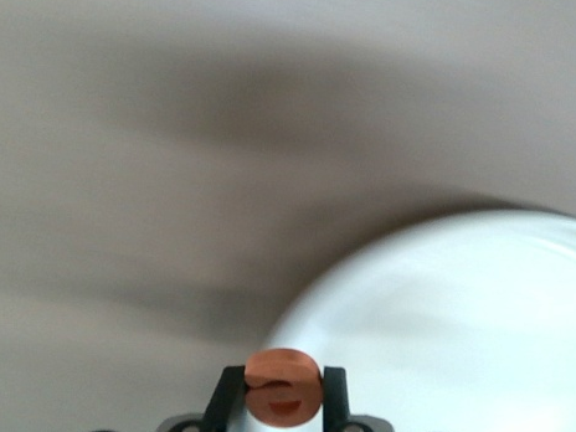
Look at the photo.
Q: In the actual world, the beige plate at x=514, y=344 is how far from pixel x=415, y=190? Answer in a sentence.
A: As the crow flies, the beige plate at x=514, y=344 to pixel x=415, y=190 is 9 centimetres.
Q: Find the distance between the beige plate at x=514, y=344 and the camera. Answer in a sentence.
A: In this image, the depth of the beige plate at x=514, y=344 is roughly 21 centimetres.
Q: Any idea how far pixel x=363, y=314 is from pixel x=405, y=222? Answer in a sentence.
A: The distance of pixel x=363, y=314 from pixel x=405, y=222 is about 4 centimetres.
